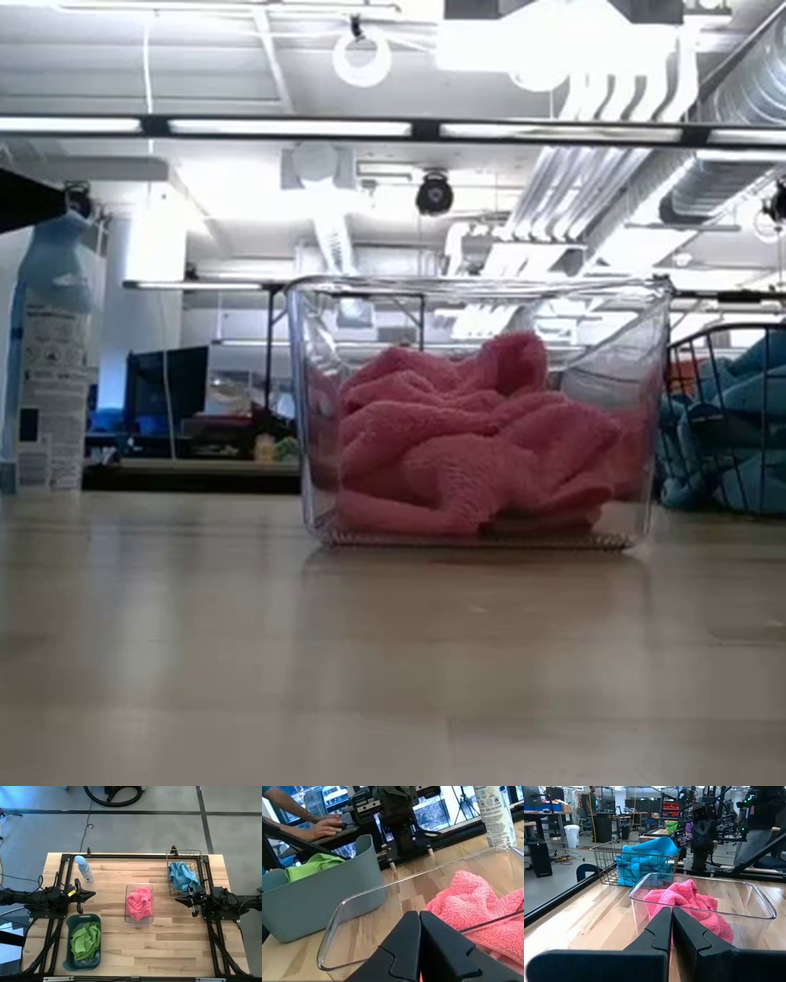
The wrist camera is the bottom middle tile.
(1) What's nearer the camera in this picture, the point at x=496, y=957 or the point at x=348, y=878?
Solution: point at x=496, y=957
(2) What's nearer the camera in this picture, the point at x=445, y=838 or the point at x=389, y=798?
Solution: point at x=389, y=798
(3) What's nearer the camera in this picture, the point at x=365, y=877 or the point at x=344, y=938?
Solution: point at x=344, y=938
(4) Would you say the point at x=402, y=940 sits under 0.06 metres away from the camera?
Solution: No.
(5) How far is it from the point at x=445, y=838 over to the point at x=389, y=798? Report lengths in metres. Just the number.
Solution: 0.285
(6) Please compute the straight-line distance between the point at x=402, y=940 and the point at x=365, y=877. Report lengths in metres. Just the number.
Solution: 0.434
